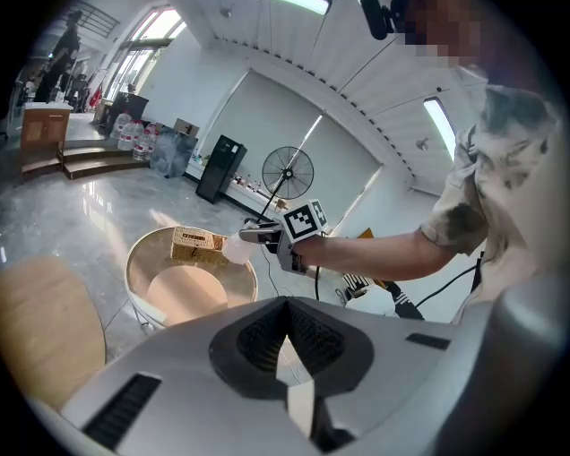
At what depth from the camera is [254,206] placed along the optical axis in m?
2.871

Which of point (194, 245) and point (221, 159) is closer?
point (194, 245)

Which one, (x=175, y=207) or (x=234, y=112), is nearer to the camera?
(x=175, y=207)

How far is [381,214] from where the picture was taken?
3.093 m

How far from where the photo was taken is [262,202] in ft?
9.361

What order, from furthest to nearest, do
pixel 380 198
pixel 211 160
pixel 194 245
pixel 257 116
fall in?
pixel 380 198, pixel 257 116, pixel 211 160, pixel 194 245

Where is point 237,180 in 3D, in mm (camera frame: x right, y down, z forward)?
(-1014, -1007, 2682)

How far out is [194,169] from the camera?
2.455m

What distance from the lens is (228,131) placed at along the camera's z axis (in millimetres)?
2356

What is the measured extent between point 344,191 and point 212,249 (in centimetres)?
313.0

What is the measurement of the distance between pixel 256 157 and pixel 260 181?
517mm

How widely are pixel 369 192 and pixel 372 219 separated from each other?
71.6 cm

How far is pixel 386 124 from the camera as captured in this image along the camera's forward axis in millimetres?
1844

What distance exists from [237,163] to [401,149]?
3.473 m

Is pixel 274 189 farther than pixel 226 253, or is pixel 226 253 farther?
pixel 274 189

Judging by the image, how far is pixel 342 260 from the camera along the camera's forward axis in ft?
0.846

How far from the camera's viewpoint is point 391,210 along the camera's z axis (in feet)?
10.017

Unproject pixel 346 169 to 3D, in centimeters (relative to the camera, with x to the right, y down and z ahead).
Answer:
(140.7, -134.2, 280.0)

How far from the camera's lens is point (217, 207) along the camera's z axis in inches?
87.88

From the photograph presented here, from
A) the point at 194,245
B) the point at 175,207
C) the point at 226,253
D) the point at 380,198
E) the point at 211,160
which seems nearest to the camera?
the point at 226,253

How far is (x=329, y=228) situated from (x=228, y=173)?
258.1 cm

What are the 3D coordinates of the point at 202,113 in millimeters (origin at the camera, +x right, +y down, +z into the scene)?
(-1686, -2334, 1992)

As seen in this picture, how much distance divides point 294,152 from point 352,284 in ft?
8.617
